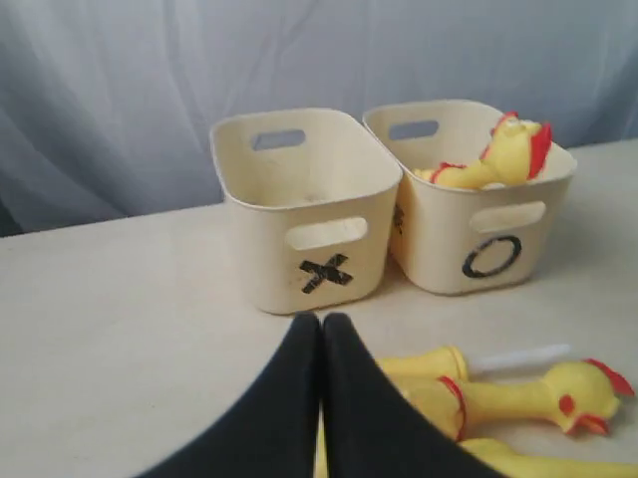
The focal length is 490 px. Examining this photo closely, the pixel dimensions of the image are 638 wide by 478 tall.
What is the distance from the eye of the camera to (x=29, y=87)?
0.742 meters

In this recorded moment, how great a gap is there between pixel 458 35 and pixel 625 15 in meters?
0.310

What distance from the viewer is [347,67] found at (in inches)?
31.40

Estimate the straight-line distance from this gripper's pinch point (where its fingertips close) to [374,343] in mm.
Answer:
381

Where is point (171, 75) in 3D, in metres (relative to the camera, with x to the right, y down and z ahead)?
(-0.220, -0.214, 0.746)

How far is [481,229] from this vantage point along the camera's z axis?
502 millimetres

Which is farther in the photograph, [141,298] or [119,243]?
[119,243]

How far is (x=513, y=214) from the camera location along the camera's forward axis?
509 millimetres

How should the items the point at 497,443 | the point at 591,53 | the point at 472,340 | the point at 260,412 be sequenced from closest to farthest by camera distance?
the point at 260,412
the point at 497,443
the point at 472,340
the point at 591,53

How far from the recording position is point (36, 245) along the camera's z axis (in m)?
0.629

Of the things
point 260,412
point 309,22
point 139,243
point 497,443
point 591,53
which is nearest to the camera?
point 260,412

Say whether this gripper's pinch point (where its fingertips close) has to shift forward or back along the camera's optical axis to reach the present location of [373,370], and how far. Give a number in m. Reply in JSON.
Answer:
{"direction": "back", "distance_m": 0.030}

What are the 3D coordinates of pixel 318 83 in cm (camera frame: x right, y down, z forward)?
(0.1, -21.8, 80.1)

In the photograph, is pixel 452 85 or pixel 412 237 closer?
pixel 412 237

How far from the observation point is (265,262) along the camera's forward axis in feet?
1.556

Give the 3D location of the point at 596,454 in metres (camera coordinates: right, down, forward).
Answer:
(0.217, 0.185, 0.385)

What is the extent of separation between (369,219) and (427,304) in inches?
5.28

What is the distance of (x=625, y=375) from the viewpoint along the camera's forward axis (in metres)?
0.449

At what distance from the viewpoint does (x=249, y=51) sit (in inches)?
29.38

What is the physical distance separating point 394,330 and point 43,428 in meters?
0.323

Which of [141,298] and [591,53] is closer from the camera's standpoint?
[141,298]

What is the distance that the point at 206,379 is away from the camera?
449 mm

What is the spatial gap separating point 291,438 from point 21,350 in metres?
0.511

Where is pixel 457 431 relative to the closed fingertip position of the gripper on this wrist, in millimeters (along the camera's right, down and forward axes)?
(98, 123, 236)

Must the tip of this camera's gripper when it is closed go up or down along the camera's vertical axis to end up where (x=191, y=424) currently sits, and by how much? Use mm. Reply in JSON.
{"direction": "down", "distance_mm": 141}

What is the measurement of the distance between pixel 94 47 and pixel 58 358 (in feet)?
1.485

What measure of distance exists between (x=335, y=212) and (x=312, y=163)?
23.3cm
